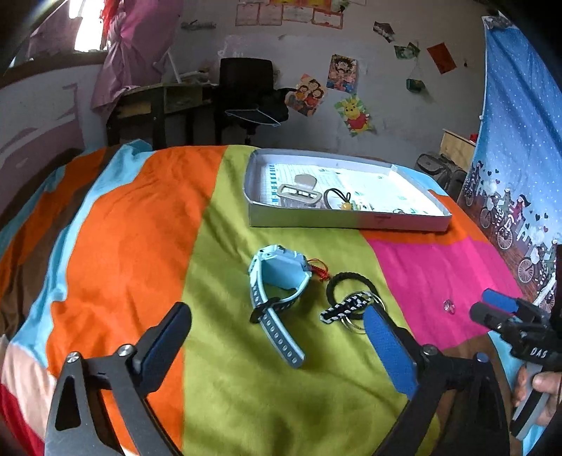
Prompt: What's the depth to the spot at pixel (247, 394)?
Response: The spot at pixel (247, 394) sits about 117 mm away.

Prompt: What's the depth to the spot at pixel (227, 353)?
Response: The spot at pixel (227, 353) sits about 131 mm away.

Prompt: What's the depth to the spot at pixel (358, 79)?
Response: The spot at pixel (358, 79) sits about 1462 mm away.

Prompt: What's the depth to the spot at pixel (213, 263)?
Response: The spot at pixel (213, 263) sits about 191 mm away.

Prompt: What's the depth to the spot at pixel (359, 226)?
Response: The spot at pixel (359, 226) sits about 286 mm away.

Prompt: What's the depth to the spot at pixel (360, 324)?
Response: The spot at pixel (360, 324) sits about 186 mm away.

